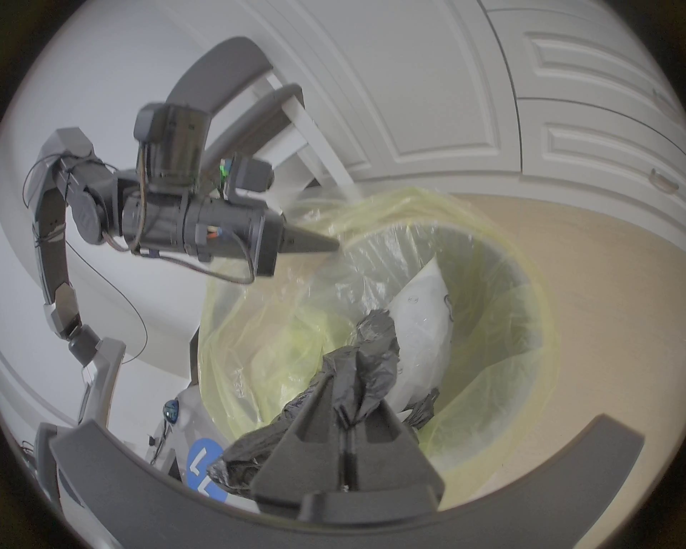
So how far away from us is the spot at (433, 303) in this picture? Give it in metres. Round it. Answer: Around 0.14 metres.
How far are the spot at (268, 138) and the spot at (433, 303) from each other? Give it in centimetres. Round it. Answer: Around 31 centimetres, point to point.
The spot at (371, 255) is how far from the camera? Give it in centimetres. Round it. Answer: The spot at (371, 255) sits about 20 centimetres away.
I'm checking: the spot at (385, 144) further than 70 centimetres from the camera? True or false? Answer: false
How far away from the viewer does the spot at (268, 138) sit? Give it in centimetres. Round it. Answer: Somewhere near 23 centimetres.
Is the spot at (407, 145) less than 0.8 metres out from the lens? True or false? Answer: true
